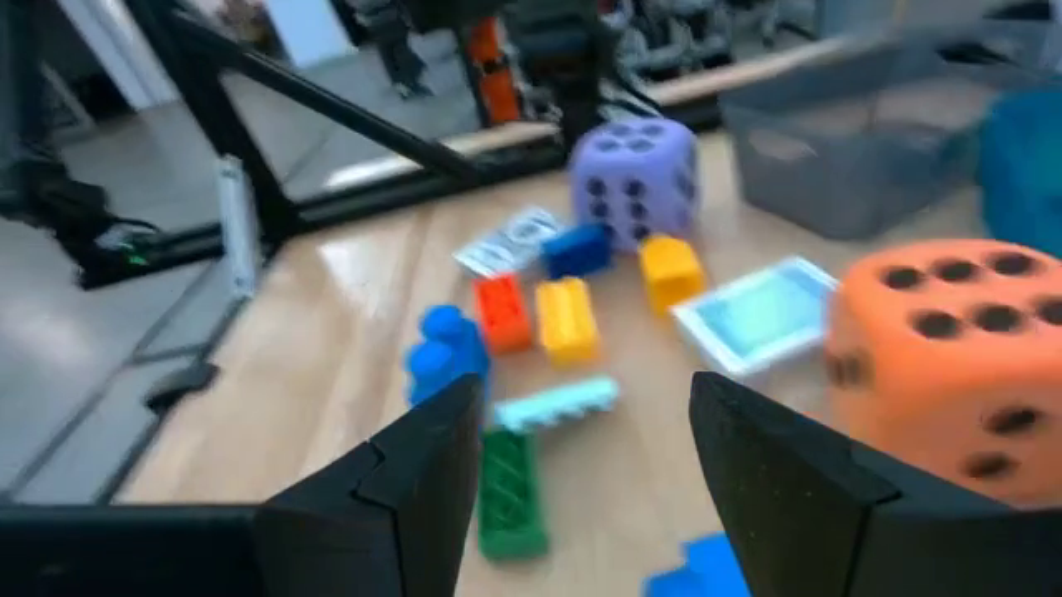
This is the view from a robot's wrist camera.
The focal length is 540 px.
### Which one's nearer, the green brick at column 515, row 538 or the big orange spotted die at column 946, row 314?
the big orange spotted die

